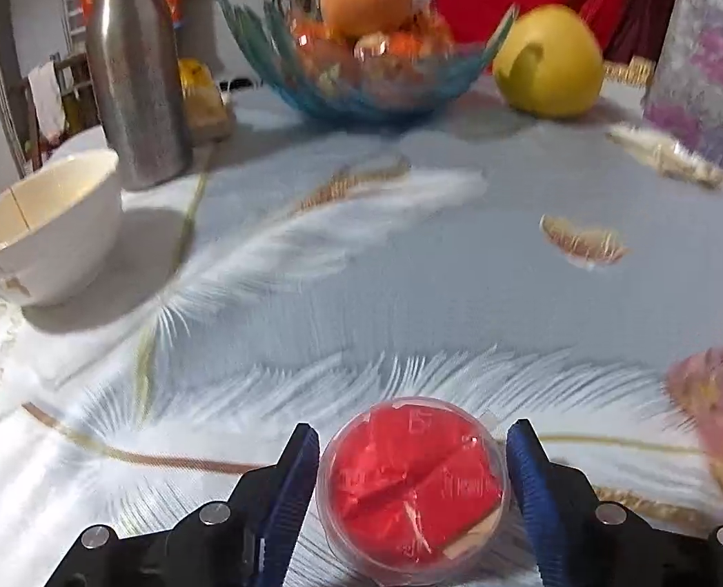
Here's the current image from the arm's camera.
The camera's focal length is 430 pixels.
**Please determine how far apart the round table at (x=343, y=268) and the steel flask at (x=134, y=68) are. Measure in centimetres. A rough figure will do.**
Around 23 cm.

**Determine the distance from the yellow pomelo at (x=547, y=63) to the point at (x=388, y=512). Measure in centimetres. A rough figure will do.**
Around 43 cm.

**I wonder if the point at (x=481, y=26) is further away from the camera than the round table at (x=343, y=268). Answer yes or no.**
Yes.

